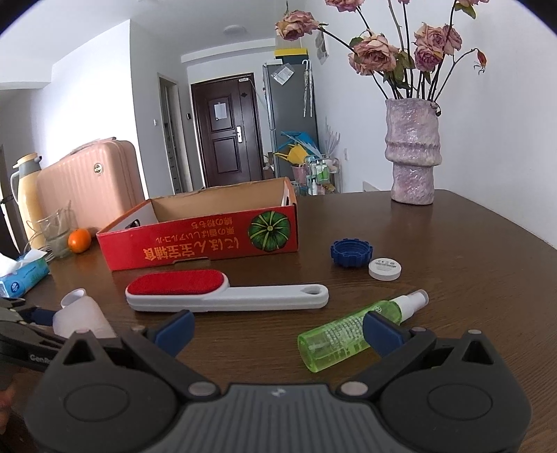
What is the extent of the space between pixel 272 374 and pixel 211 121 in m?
4.896

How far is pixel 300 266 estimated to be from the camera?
33.7cm

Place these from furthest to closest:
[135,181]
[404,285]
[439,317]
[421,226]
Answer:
[135,181] → [421,226] → [404,285] → [439,317]

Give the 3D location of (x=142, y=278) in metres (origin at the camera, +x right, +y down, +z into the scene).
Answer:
(-0.168, 0.033, 0.285)

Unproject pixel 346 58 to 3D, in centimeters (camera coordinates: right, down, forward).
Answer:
(43.2, -124.4, 128.7)

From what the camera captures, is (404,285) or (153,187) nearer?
(404,285)

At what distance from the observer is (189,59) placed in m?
3.408

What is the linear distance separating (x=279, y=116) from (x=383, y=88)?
2023 mm

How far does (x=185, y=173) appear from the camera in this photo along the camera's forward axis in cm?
380.8

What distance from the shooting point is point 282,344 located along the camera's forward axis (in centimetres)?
21.5

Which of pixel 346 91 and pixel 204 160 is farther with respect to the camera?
pixel 204 160

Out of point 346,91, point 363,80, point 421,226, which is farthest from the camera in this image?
point 346,91

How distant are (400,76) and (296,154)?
218.6cm

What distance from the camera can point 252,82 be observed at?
12.869 feet

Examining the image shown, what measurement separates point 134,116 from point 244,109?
2.445 metres

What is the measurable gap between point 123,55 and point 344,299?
3248mm

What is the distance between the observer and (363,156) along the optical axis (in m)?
1.414

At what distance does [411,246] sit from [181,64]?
4.914 meters

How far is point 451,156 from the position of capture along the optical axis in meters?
0.603

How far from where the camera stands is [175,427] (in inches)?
1.59

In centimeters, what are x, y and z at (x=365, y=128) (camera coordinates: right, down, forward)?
(49.1, -71.0, 131.5)

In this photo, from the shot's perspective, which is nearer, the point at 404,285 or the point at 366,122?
the point at 404,285

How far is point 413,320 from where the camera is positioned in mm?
216
